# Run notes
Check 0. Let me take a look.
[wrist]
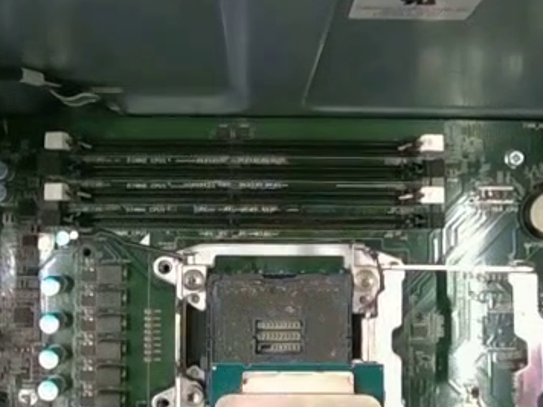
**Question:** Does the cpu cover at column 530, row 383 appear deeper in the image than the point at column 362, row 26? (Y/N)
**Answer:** Y

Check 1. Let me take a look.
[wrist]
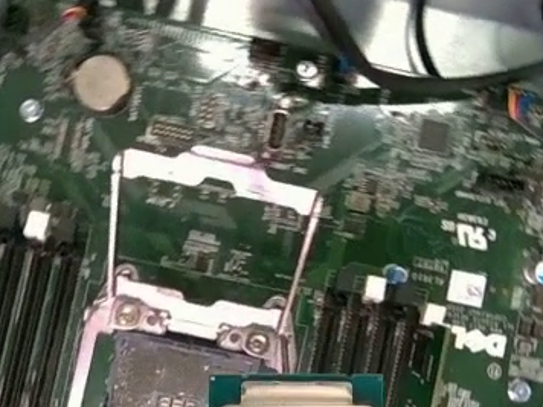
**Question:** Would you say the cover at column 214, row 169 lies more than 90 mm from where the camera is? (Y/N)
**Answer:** Y

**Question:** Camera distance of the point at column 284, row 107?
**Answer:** 213 mm

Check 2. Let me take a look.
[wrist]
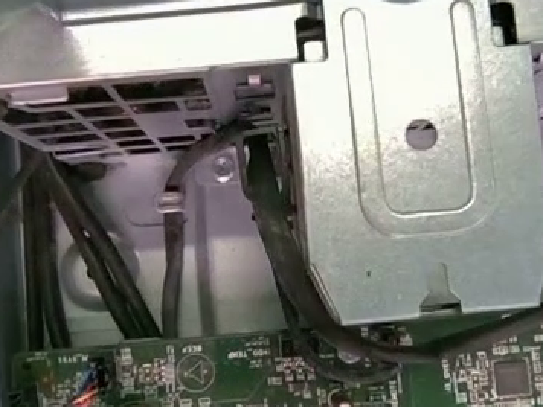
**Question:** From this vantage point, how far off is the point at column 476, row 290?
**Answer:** 117 mm

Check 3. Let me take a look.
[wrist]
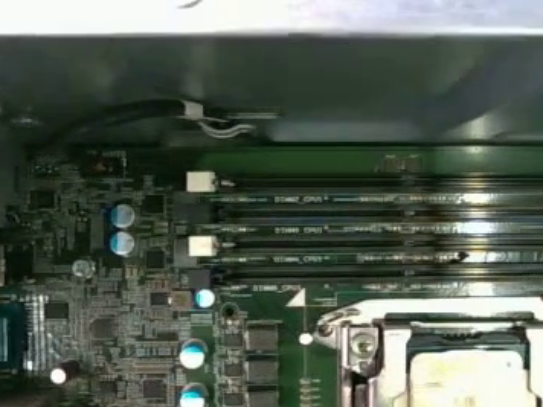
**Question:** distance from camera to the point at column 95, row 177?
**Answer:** 205 mm

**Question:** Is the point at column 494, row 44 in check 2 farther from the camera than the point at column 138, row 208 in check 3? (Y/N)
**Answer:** N

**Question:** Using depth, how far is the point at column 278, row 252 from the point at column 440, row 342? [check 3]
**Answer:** 62 mm

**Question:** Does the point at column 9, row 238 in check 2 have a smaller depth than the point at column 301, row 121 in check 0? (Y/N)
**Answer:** Y

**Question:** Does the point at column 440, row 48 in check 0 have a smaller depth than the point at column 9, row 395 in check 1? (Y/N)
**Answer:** Y

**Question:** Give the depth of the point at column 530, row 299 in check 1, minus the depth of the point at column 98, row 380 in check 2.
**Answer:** 44 mm

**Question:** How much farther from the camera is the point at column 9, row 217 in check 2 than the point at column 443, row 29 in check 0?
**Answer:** 45 mm

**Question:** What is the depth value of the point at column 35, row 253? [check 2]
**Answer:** 212 mm

